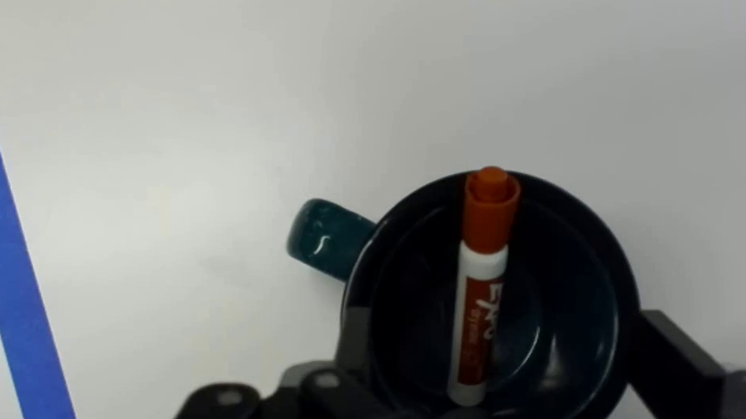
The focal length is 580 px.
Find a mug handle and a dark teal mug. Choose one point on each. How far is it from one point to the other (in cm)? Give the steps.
Mug handle: pixel (328, 239), depth ≈ 21.1 cm
Dark teal mug: pixel (585, 341), depth ≈ 21.6 cm
Offset in the image plane ≈ 10.2 cm
Depth offset = 21.6 - 21.1 = 0.5 cm
Total distance = sqrt(offset in the image plane^2 + depth offset^2) = sqrt(10.2^2 + 0.5^2) = 10.2 cm
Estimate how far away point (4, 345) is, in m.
0.278
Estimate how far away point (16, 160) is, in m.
0.283
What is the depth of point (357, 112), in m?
0.288
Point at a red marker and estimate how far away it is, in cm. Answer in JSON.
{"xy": [480, 301], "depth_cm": 21.0}
